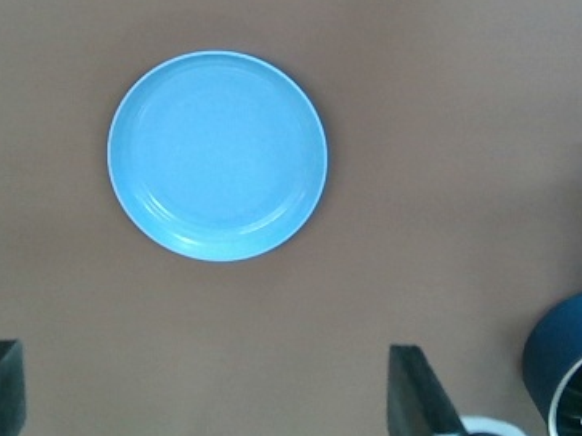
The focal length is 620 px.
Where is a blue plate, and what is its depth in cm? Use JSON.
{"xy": [218, 143], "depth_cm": 57.4}
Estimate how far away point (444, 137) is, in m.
0.568
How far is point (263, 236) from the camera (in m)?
0.588
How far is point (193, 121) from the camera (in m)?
0.569
